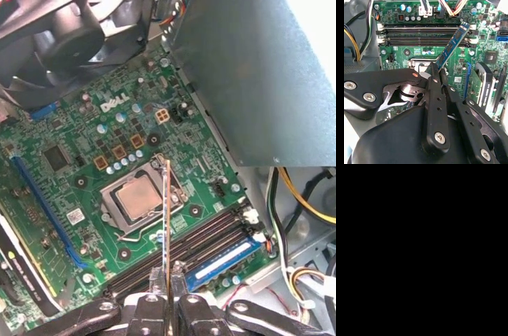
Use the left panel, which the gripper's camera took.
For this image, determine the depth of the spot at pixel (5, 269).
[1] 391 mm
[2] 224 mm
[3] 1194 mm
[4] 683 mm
2
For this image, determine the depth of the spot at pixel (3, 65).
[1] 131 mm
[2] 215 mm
1
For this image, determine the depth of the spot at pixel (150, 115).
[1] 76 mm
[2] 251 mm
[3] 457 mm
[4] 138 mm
2
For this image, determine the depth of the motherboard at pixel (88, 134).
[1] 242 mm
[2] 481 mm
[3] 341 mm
1
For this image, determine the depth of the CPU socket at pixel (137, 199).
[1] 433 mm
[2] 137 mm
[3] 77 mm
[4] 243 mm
4
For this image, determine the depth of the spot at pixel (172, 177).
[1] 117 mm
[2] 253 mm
2
